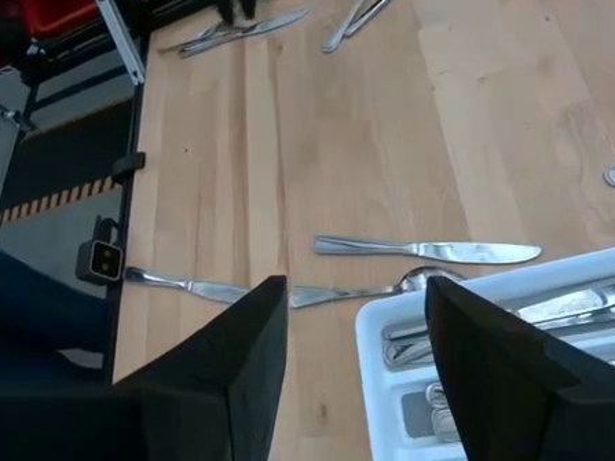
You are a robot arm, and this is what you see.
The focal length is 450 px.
Which side of the spoon at pixel (x=318, y=296) is the inner side, facing the knife at pixel (x=427, y=252), in the image, right or left?
Answer: right
In image pixel coordinates, with x growing rightward, does the spoon at pixel (x=318, y=296) have a smaller x value than the knife at pixel (x=427, y=252)?
Answer: yes
